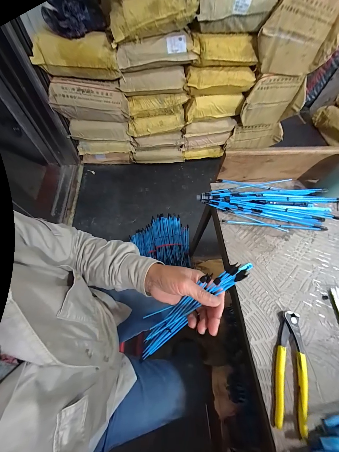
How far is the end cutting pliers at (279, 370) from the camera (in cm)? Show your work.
Edge pixels: (299, 316), (299, 432)
Physical size parallel to the image plane ≈ 19.7 cm
Size in pixels = 432 - 316 = 116 px
Focal length ≈ 180 px
Distance = focal length × physical size / size in pixels = 180 × 19.7 / 116 = 30.6 cm
